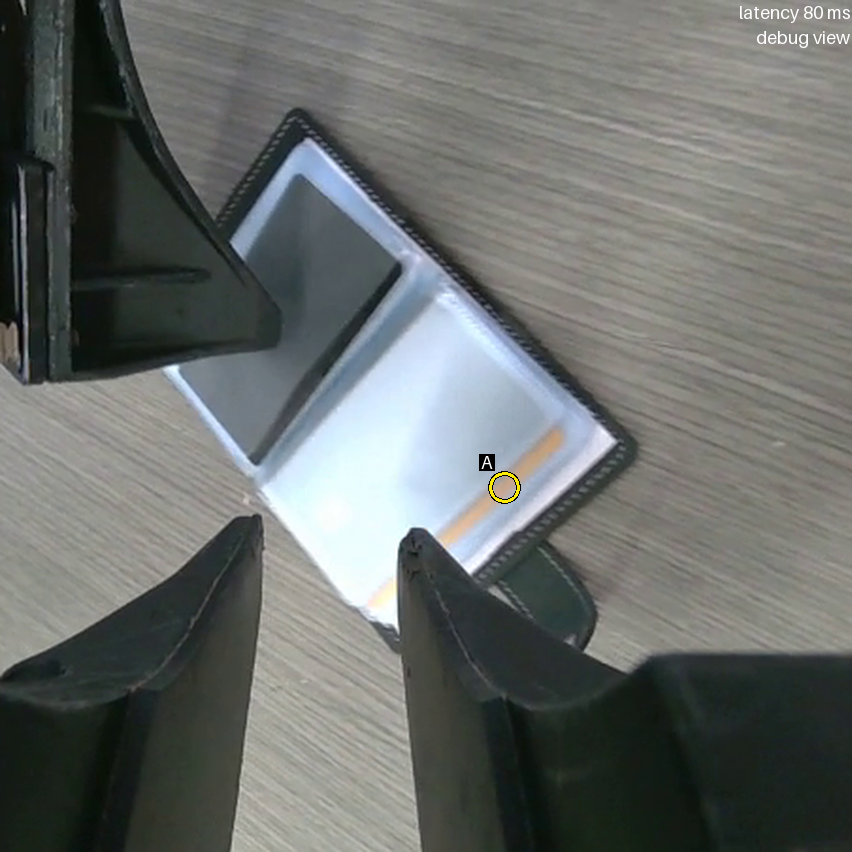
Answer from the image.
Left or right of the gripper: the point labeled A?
right
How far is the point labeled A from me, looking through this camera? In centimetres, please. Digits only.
21.9
